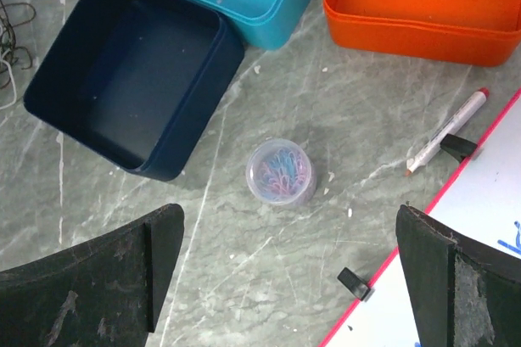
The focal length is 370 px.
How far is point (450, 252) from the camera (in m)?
0.093
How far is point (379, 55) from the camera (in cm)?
38.4
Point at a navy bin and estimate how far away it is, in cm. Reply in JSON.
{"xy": [130, 84], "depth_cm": 44.1}
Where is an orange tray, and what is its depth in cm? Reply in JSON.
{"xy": [439, 12], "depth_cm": 37.7}
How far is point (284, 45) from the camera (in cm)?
40.9
